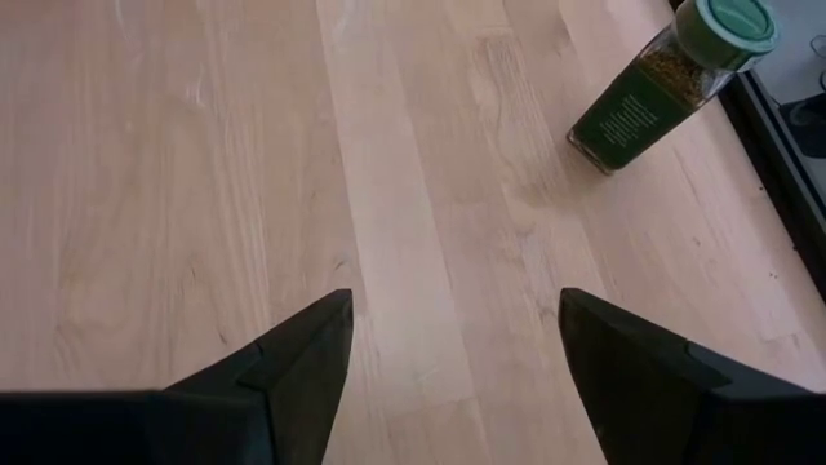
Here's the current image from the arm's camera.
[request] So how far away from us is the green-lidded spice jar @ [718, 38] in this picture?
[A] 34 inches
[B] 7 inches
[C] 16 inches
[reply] B
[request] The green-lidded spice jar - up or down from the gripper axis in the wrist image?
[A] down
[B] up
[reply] B
